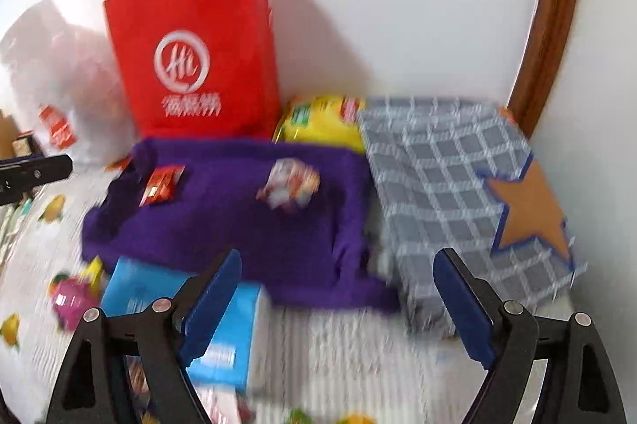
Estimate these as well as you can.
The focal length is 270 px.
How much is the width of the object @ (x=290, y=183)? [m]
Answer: 0.051 metres
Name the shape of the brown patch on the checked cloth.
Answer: It is shaped like a star.
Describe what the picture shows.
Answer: A gripper with two dark fingers reaches over a cluttered table holding a purple cloth with small packets on it, a blue box, a checked cloth, a yellow packet and a red bag against a white wall.
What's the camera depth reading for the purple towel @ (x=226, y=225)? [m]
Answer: 0.291 metres
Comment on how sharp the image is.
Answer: Somewhat blurry and soft.
